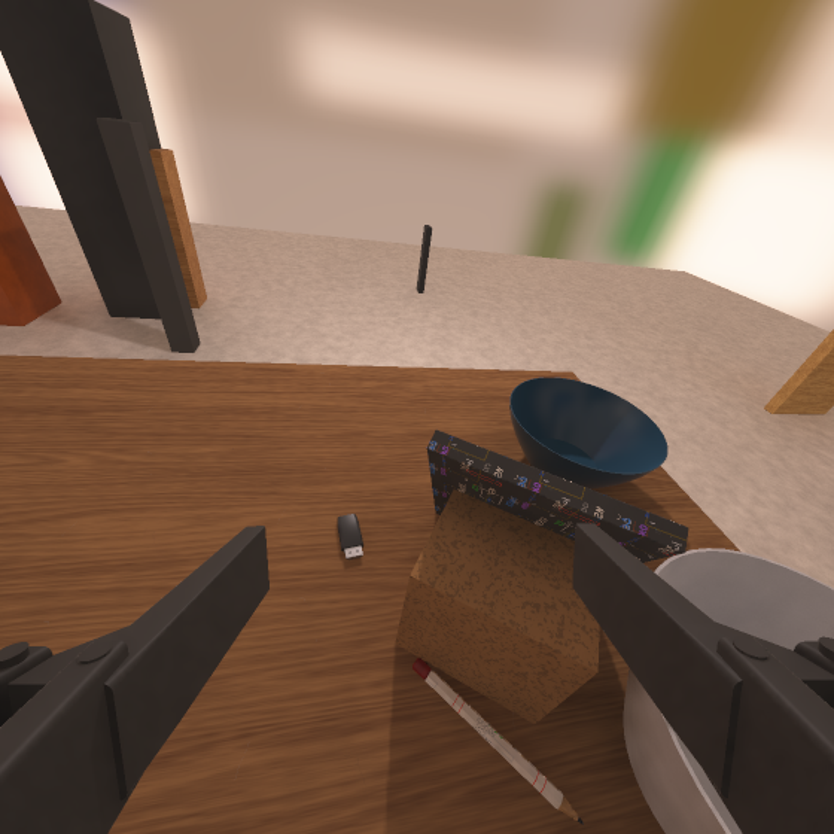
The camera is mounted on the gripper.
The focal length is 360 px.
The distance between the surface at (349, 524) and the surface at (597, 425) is 32.3cm.
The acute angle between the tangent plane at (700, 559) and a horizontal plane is 71 deg.
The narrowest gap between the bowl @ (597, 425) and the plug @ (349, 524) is 18.0cm.
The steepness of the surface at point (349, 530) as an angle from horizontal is 1 deg.
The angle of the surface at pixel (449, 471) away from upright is 27 deg.
